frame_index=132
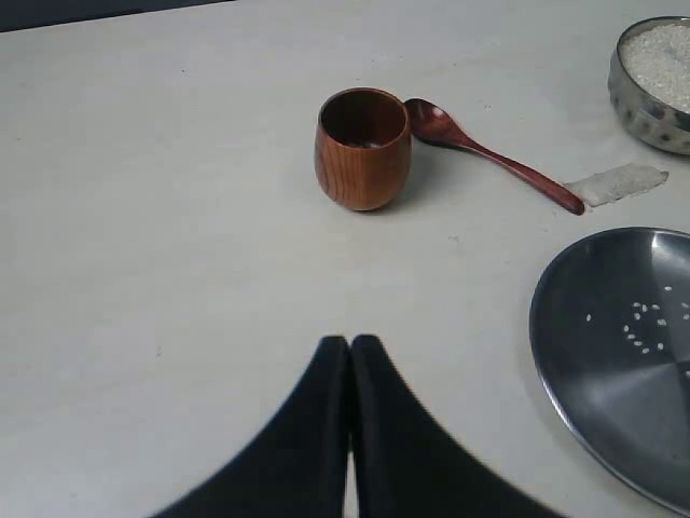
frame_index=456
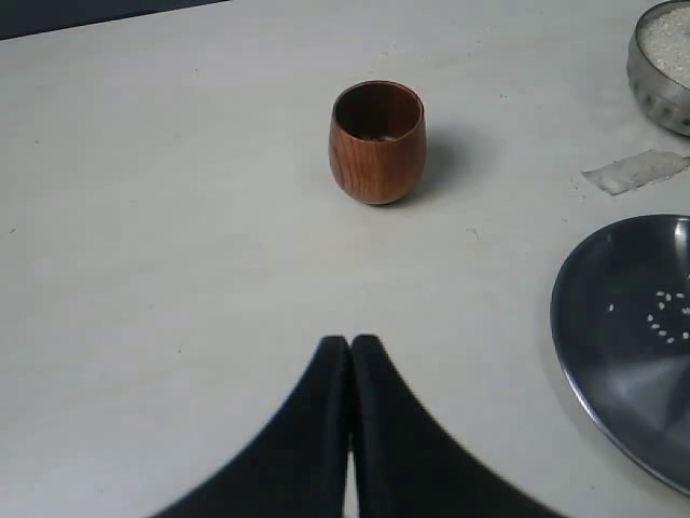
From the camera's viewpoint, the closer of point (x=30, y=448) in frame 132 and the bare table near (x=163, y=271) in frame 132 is point (x=30, y=448) in frame 132.
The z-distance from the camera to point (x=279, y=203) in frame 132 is 17.1 inches.
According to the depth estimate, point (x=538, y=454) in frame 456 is 12.7 inches from the camera.
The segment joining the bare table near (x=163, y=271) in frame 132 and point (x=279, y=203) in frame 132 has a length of 4.1 inches.
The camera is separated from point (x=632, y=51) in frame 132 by 19.1 inches.
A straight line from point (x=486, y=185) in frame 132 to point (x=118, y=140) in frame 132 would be 12.7 inches long.
